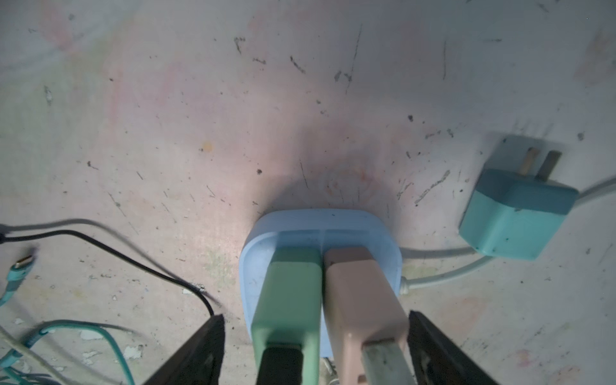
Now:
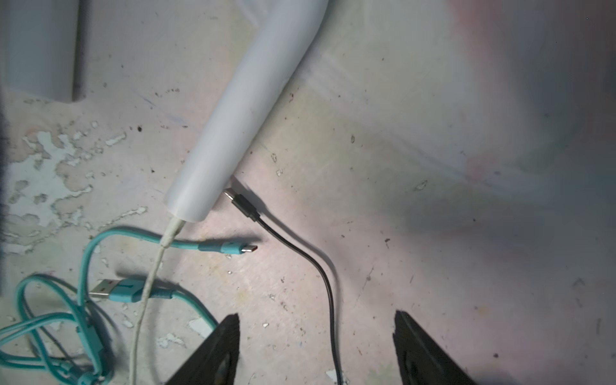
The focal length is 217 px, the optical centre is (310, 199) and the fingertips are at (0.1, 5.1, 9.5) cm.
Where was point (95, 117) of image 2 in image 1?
out of view
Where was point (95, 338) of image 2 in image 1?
out of view
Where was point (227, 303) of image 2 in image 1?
[79, 306]
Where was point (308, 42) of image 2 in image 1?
out of view
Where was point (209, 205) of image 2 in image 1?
out of view
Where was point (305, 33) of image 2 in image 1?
out of view
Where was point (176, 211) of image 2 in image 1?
out of view
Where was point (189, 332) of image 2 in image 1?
[89, 343]
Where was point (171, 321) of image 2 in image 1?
[73, 346]
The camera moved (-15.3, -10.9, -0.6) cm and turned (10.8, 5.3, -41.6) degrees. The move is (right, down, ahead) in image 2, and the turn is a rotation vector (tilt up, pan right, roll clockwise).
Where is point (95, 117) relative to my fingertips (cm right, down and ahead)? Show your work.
Match in image 1: out of view, so can't triangulate
Depth by eye ≈ 14.3 cm
Right of the camera ≈ -14.3 cm
Down from the camera ≈ -5.0 cm
Offset = (right, down, depth) − fingertips = (-14.3, -5.0, 14.3) − (0.1, 5.1, 9.5) = (-14.4, -10.1, 4.8) cm
Between the fingers? no
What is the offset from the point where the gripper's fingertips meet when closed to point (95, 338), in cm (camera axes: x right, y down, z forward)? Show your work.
Match in image 1: out of view, so can't triangulate
Depth by eye ≈ 16.4 cm
Right of the camera ≈ -16.4 cm
Down from the camera ≈ 9.9 cm
Offset = (right, down, depth) − fingertips = (-16.4, 9.9, 16.4) − (0.1, 5.1, 9.5) = (-16.5, 4.8, 6.9) cm
Between the fingers? no
